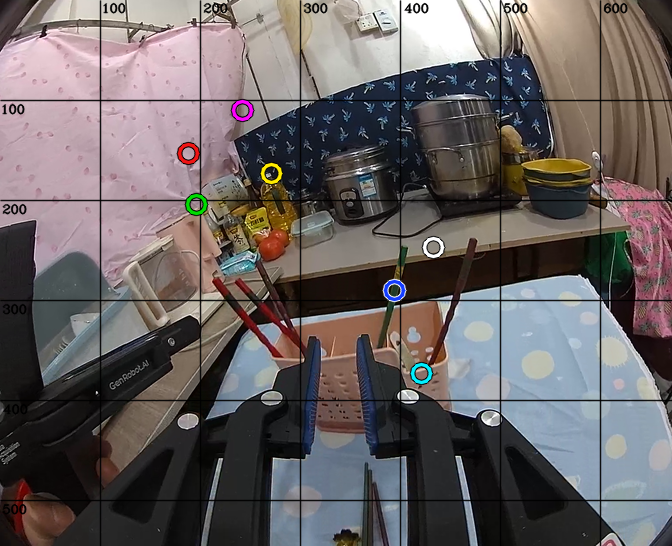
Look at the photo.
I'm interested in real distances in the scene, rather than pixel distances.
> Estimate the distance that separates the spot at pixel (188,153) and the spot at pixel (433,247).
1.013 meters.
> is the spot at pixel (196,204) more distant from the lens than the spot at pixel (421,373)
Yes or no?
Yes.
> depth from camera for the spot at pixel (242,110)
1.200 meters.
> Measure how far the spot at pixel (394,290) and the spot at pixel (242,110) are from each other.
1.384 meters.
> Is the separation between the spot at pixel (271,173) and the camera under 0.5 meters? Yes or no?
No.
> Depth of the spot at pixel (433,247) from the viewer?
0.660 meters.
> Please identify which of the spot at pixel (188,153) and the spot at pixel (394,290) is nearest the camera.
The spot at pixel (394,290).
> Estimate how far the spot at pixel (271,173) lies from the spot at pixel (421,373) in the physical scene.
1.255 meters.
